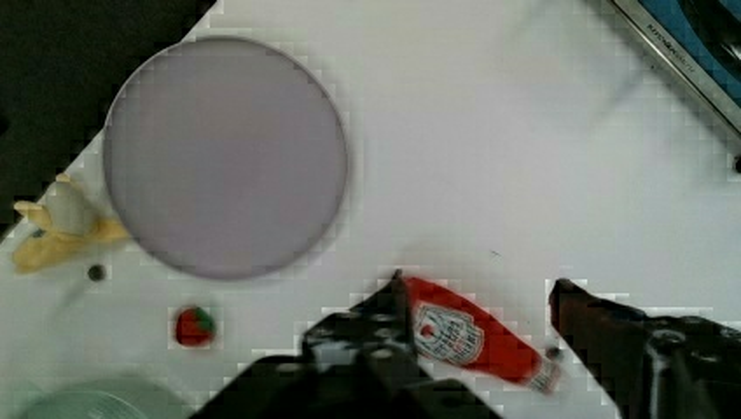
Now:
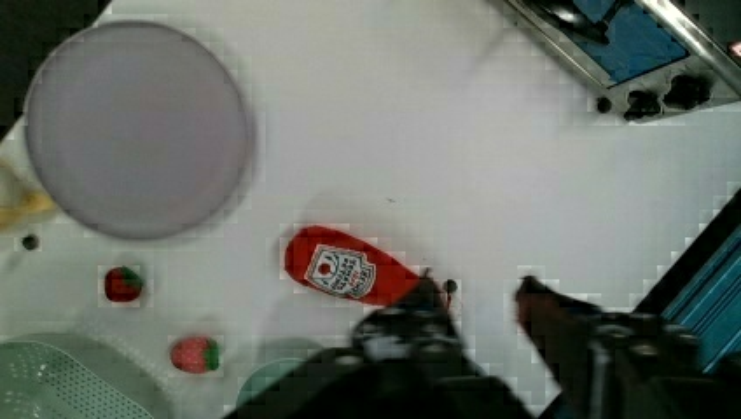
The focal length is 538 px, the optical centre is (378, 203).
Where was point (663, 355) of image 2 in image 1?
on the gripper
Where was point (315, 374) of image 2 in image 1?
on the gripper
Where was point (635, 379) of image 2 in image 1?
on the gripper
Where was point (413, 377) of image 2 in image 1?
on the gripper
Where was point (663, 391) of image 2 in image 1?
on the gripper
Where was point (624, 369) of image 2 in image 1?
on the gripper
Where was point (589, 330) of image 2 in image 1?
on the gripper
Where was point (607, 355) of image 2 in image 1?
on the gripper
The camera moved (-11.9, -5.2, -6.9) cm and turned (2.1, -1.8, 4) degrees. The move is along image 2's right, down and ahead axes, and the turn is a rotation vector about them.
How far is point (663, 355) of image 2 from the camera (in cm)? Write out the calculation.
In image 1: it moves with the camera, so can't triangulate
Estimated depth ≈ 11.3 cm
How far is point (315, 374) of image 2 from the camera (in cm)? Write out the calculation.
In image 1: it moves with the camera, so can't triangulate
Estimated depth ≈ 10.2 cm
